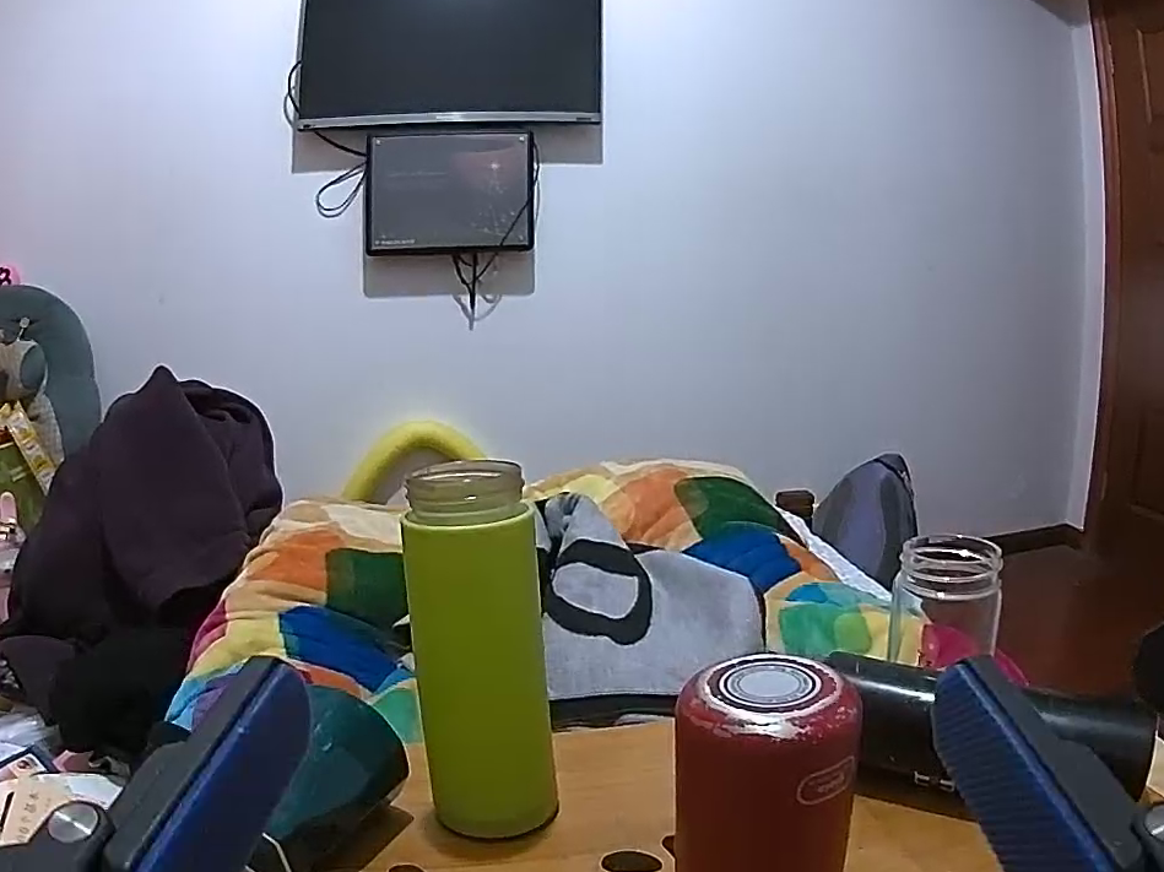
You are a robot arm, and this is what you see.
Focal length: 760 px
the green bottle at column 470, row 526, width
5.9 cm
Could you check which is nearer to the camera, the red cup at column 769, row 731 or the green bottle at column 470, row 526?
the red cup
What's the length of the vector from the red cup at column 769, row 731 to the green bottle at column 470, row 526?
15.9 cm
